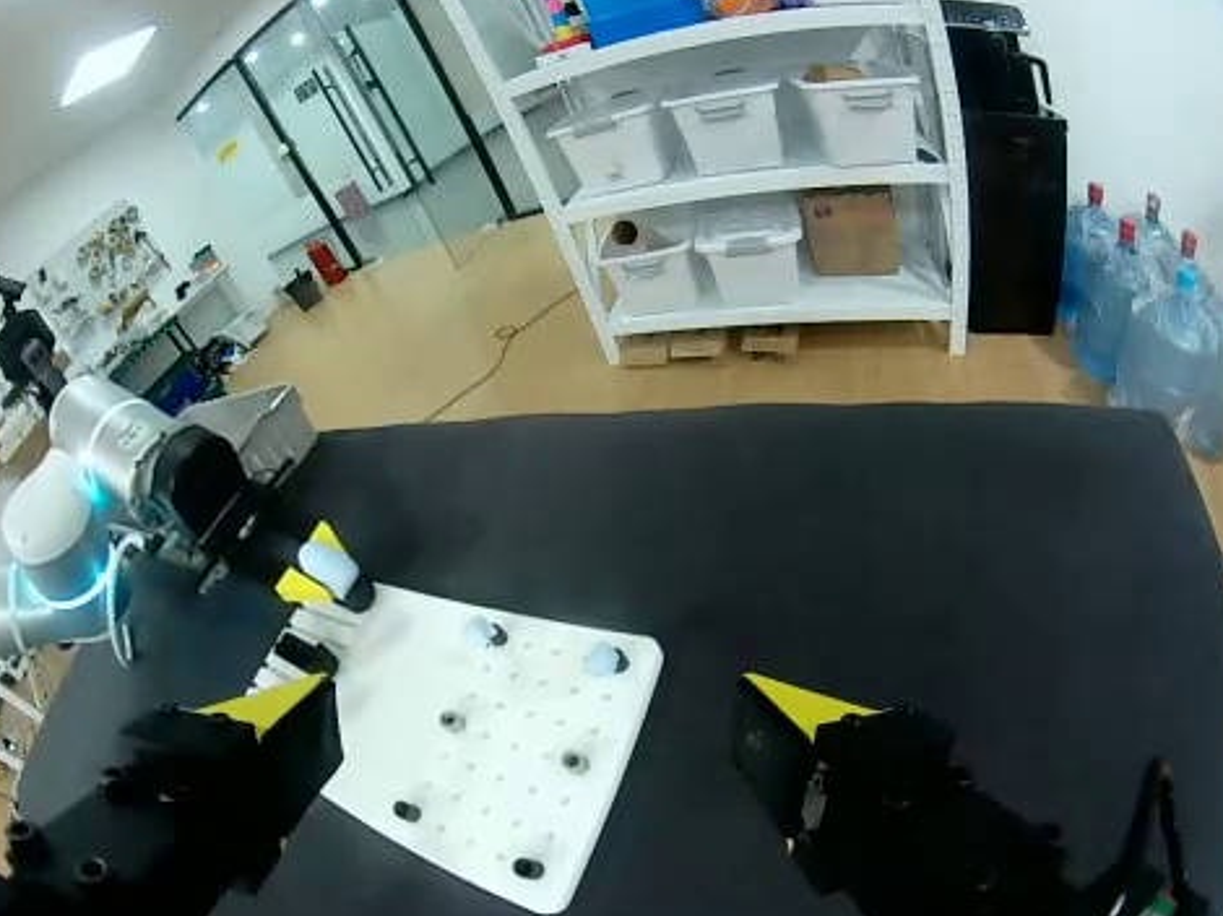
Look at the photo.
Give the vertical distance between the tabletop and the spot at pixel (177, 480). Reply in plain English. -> It's 16 centimeters up.
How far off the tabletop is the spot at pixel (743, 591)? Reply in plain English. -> Its height is 0 centimeters.
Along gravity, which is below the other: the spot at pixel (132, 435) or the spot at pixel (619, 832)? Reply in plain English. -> The spot at pixel (619, 832) is lower.
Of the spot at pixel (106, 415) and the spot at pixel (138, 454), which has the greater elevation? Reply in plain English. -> The spot at pixel (106, 415) is higher.
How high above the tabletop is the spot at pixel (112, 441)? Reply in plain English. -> It's 20 centimeters up.
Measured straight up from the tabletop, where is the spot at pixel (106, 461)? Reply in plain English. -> Its height is 19 centimeters.
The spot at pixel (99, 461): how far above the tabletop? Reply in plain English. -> It's 20 centimeters up.
